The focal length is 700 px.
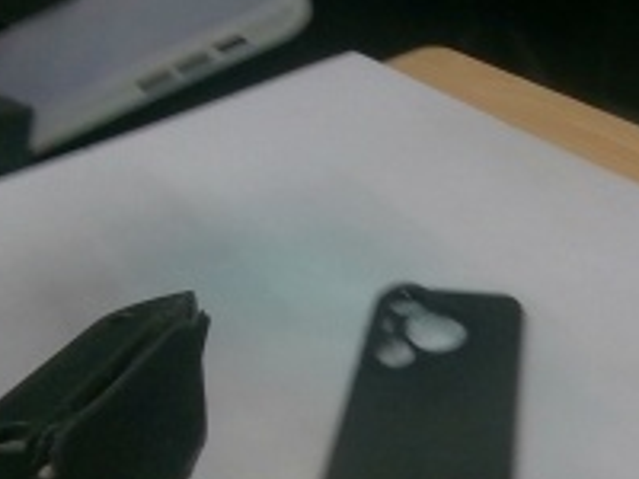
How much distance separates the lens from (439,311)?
346mm

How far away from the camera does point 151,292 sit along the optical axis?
1.346 ft

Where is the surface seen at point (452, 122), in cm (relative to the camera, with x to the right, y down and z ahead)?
(10.2, -8.8, 52.3)

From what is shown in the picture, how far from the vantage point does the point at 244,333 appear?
0.369 metres

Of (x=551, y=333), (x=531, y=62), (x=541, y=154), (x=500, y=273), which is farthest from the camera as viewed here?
(x=531, y=62)

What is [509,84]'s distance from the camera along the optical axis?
0.609 m

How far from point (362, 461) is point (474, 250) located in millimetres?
161

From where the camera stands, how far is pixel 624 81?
1.596 metres

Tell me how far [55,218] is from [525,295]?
31.0 centimetres

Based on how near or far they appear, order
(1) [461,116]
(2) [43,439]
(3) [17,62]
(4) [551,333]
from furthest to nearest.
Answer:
(1) [461,116] → (4) [551,333] → (3) [17,62] → (2) [43,439]

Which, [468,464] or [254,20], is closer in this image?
[254,20]

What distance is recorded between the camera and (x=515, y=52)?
1579 millimetres

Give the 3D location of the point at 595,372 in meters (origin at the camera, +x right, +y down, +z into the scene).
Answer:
(0.131, 0.063, 0.311)

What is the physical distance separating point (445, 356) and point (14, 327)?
0.237m

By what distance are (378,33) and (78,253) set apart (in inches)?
48.97

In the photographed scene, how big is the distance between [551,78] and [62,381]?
5.383ft

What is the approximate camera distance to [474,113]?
1.744 feet

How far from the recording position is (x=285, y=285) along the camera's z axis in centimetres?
39.6

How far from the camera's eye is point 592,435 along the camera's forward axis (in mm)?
282

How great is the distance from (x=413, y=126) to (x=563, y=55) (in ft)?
3.753

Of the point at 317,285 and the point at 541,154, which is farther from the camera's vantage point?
the point at 541,154

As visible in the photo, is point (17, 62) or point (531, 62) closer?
point (17, 62)

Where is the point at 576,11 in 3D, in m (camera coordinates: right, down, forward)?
(0.545, -0.483, 1.438)
